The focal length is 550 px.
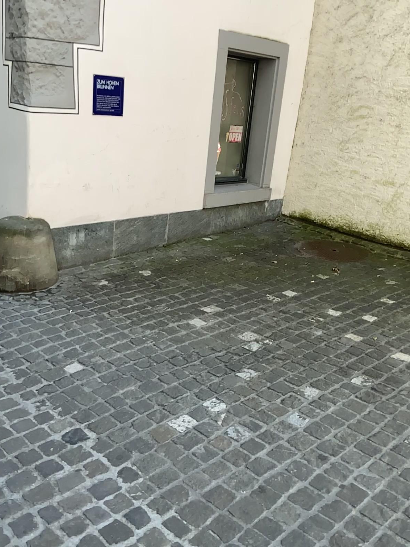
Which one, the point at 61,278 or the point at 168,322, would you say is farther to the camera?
the point at 61,278

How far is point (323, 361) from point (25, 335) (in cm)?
169

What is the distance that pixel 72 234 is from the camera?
4293 millimetres

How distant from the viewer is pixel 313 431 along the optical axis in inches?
92.8

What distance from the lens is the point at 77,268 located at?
14.1ft

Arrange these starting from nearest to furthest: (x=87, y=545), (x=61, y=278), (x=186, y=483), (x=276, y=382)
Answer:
1. (x=87, y=545)
2. (x=186, y=483)
3. (x=276, y=382)
4. (x=61, y=278)

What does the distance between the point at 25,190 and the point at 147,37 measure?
1508 mm

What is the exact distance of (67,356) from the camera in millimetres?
2963

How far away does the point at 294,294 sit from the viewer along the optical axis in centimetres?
400

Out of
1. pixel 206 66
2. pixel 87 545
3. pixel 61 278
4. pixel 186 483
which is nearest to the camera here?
pixel 87 545

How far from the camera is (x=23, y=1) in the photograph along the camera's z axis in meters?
3.64

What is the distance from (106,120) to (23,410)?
244 cm

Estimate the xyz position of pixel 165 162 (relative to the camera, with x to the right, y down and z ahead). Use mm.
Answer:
(-337, -953, 4741)

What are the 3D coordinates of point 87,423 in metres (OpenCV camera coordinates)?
(-0.50, 0.64, 2.38)

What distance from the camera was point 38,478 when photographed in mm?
2040

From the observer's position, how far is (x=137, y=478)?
2.05 meters

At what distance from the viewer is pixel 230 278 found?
427 cm

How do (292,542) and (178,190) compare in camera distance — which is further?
(178,190)

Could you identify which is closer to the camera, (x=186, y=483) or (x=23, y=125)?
(x=186, y=483)

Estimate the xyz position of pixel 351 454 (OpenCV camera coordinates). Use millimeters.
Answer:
(592, 730, 2210)

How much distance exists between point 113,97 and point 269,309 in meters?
1.93

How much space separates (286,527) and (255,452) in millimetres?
407

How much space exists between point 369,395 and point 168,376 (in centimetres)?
99
